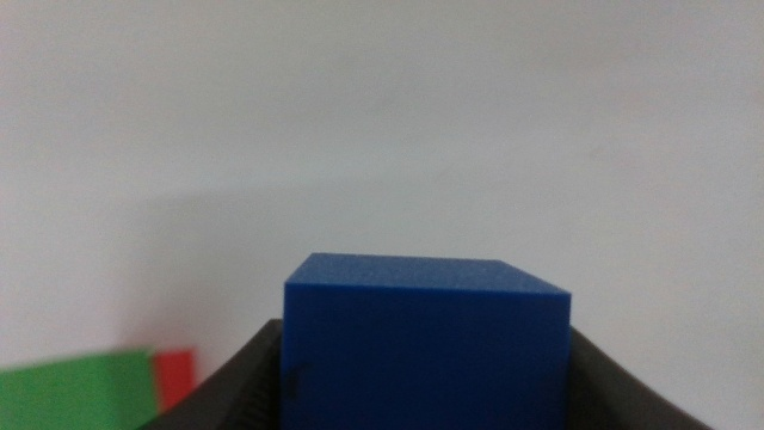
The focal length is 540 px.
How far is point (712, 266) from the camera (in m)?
0.33
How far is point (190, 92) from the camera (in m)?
0.36
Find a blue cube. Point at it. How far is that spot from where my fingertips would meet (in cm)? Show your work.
Where the fingertips would meet: pixel (407, 363), depth ≈ 11.9 cm
Blue cube: pixel (425, 346), depth ≈ 9.5 cm
Ahead = object depth - fingertip depth = 9.5 - 11.9 = -2.4 cm
Right of the fingertips ≈ 0.2 cm
Down from the fingertips ≈ -0.9 cm
Straight-line distance = sqrt(ahead^2 + right^2 + down^2) = sqrt((-2.4)^2 + 0.2^2 + (-0.9)^2) = 2.6 cm
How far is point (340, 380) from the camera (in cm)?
9.5
